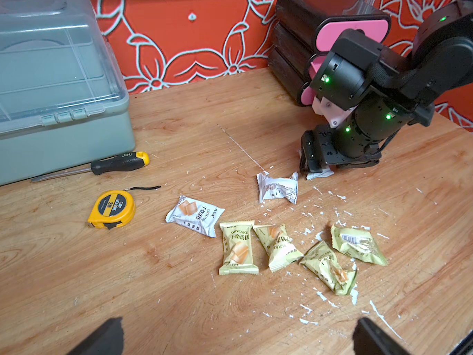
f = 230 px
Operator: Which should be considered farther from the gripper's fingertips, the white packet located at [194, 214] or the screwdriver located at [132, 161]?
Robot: screwdriver
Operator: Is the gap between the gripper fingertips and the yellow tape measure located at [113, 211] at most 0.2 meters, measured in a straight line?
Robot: No
